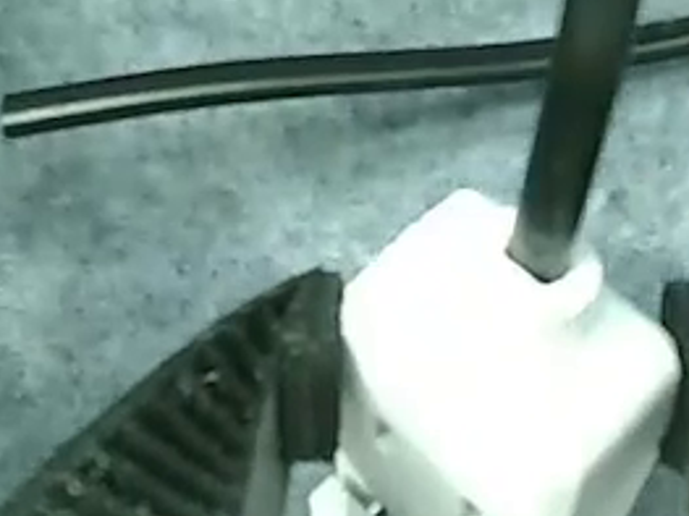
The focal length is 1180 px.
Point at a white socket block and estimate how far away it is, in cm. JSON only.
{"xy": [506, 402], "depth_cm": 10.8}
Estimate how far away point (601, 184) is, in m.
0.14
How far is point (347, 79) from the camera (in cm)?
14.1
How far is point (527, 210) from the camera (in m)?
0.10
